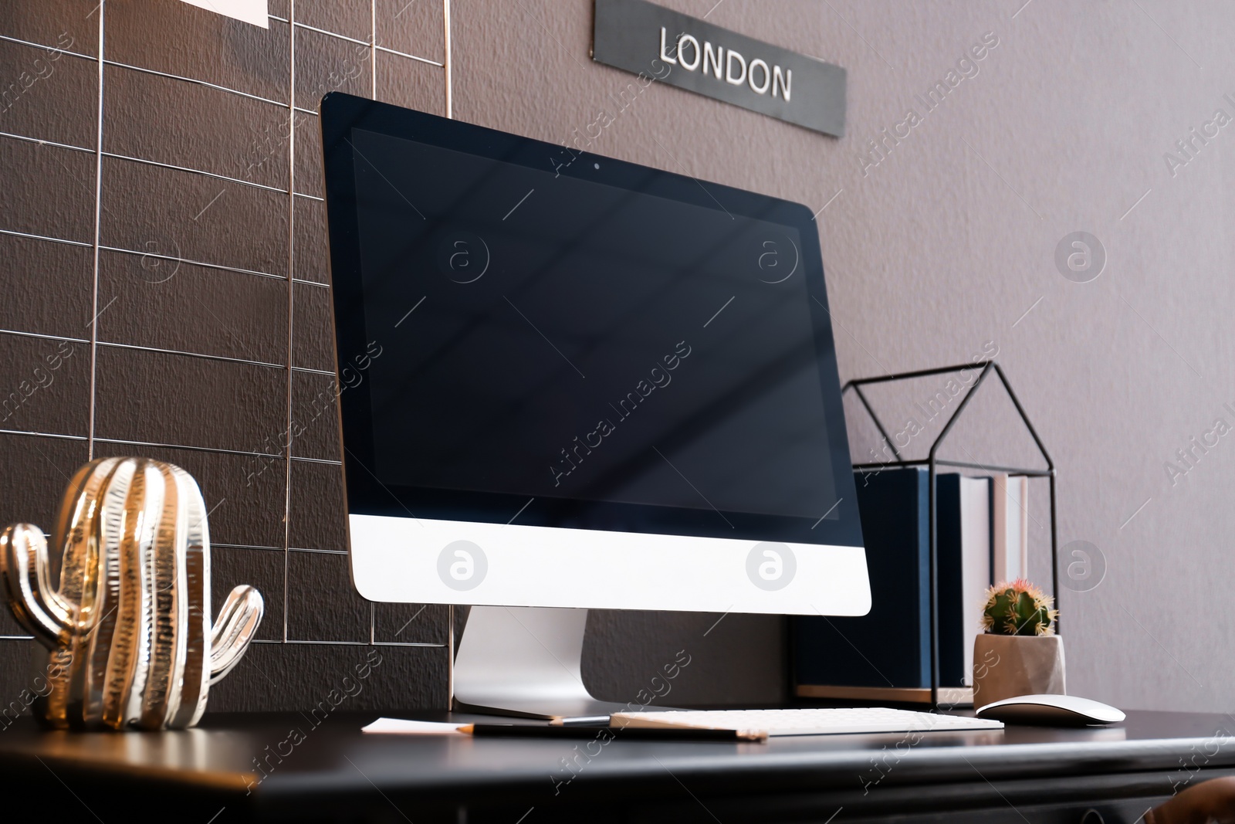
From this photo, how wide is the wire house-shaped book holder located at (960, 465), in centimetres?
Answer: about 19.7 centimetres
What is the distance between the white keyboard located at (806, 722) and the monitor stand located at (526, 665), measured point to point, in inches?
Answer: about 11.6 inches
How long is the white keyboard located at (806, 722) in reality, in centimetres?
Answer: about 26.4 centimetres
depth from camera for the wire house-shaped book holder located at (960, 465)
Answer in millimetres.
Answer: about 1703 millimetres
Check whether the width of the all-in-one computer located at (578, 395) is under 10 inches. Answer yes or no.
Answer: no
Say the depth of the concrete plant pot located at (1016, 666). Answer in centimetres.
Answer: about 153.1 centimetres
